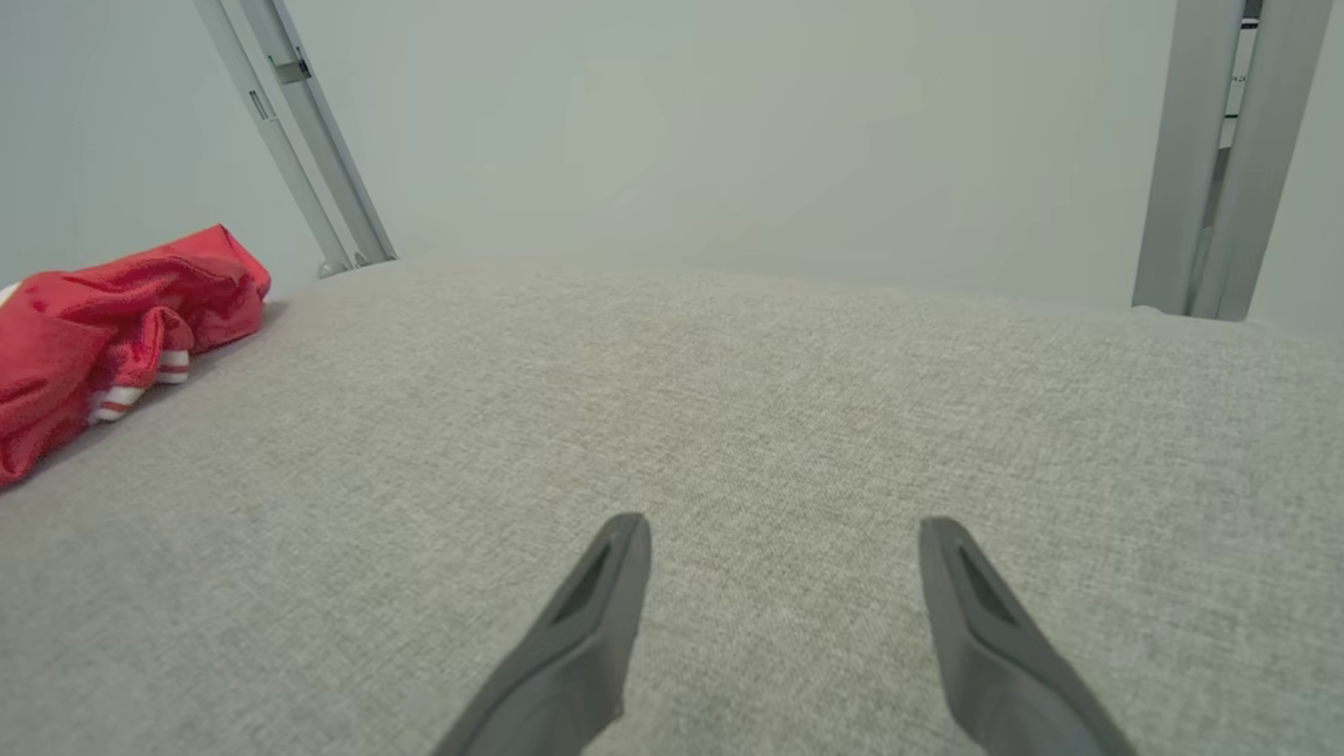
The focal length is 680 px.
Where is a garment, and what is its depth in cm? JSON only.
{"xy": [59, 336], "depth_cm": 25.5}
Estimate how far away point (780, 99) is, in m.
0.55
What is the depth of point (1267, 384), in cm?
17.4
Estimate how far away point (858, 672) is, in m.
0.12
